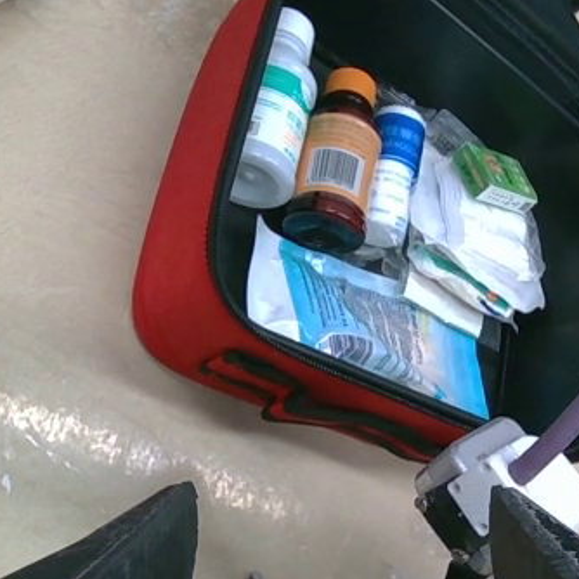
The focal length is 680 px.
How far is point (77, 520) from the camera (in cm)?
28.8
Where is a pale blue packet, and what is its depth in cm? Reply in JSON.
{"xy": [316, 299], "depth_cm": 34.2}
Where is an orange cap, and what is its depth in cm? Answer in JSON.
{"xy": [354, 80], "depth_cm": 36.8}
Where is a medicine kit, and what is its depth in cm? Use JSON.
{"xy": [484, 45], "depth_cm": 37.9}
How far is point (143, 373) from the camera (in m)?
0.32
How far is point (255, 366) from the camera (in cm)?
28.6
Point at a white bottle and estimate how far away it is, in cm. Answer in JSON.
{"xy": [266, 172], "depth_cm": 32.2}
